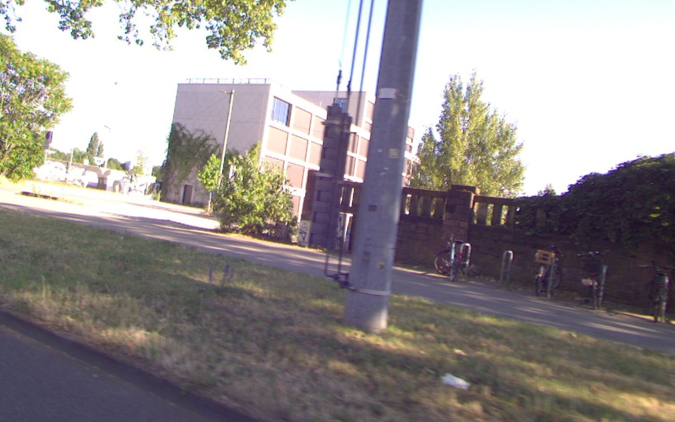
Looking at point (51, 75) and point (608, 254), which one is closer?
point (608, 254)

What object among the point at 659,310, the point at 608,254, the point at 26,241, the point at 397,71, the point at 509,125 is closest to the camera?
the point at 397,71

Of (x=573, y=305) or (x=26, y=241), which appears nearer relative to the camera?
(x=26, y=241)

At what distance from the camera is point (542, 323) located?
841 cm

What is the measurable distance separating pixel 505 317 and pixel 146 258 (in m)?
5.75

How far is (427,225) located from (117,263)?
9591 mm

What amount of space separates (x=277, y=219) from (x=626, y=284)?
1002 cm

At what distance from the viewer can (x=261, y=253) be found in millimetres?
12644

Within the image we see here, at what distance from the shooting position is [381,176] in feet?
20.1

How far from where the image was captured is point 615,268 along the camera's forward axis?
1305 centimetres

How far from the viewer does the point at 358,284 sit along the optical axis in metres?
6.13

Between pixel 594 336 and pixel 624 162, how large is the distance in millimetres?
6687

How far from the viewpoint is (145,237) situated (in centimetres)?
1229

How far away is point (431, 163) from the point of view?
26769 millimetres

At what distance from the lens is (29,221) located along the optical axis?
11896 mm

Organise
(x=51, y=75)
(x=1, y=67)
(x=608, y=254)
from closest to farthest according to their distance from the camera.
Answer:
1. (x=608, y=254)
2. (x=1, y=67)
3. (x=51, y=75)

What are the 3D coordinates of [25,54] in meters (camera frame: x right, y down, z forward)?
(-20.49, -9.87, 32.69)

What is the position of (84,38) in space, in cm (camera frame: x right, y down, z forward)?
(-1050, -689, 2075)

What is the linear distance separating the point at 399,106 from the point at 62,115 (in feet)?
110

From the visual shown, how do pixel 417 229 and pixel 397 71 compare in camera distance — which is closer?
pixel 397 71

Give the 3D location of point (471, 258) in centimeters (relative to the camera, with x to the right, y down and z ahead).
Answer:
(369, 125, 1463)

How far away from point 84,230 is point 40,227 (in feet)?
3.60

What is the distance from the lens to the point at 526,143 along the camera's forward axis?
26367 millimetres
